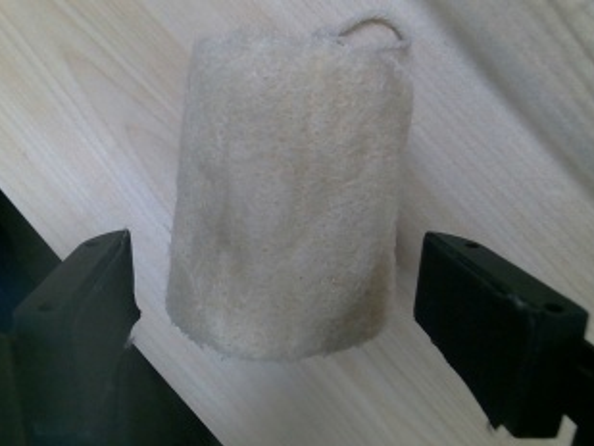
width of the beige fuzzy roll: 5.6 cm
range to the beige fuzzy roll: 9.2 cm
